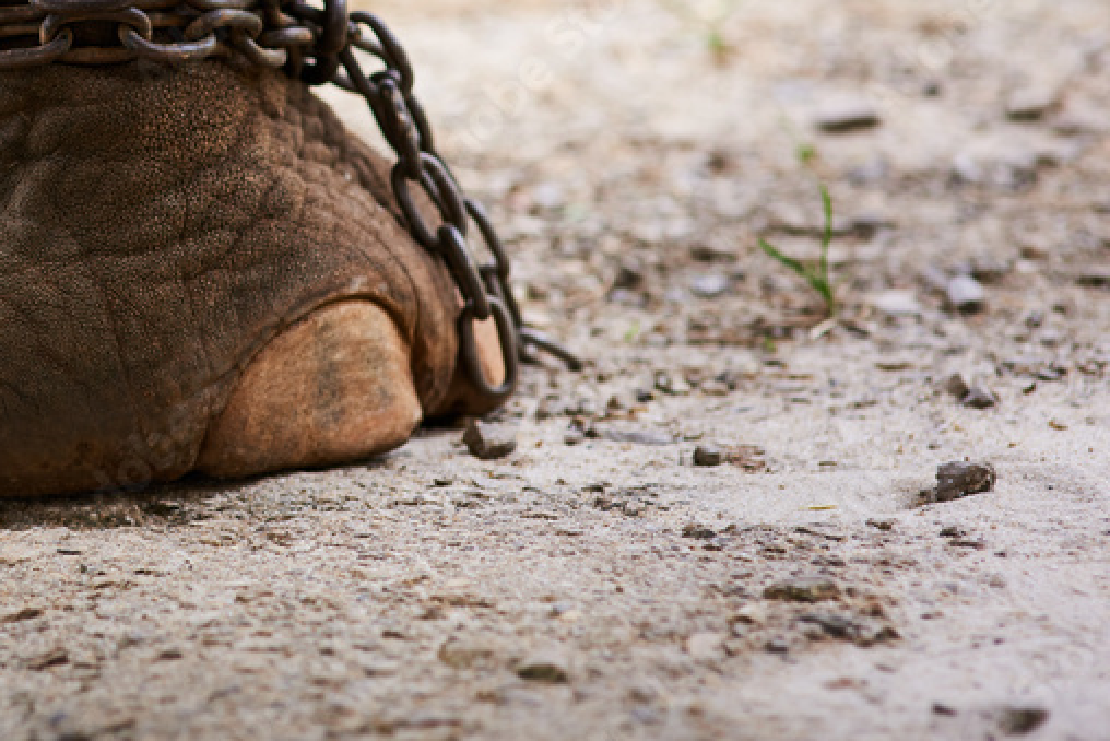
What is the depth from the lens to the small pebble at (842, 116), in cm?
371.5
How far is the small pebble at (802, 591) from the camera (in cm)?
297.6
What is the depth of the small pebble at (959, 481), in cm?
308.2
